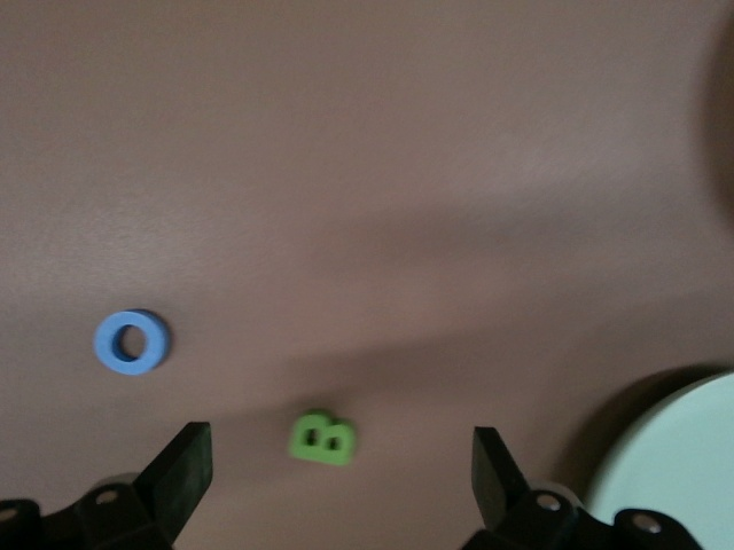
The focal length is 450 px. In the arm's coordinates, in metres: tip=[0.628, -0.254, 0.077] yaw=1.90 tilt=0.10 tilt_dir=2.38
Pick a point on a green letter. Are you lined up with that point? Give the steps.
Green letter: at (321, 438)
Where the gripper would land: (338, 387)
Error right in the image ≈ -0.010 m
Error up in the image ≈ -0.025 m
Image right, in the arm's axes = (cos(yaw), sin(yaw)) = (cos(1.90), sin(1.90)) = (-0.323, 0.946)
Image up, in the arm's axes = (-sin(yaw), cos(yaw)) = (-0.946, -0.323)
Move = error right × image right + error up × image up = -0.010 × (-0.323, 0.946) + (-0.025) × (-0.946, -0.323) = (0.027, -0.001) m
Goal = tip + move = (0.628, -0.254) + (0.027, -0.001) = (0.655, -0.255) m
Length of the move = √(0.027² + (-0.001)²) = 0.027 m
Lined up (within 0.02 m)? 0.027 ≥ 0.02, so no
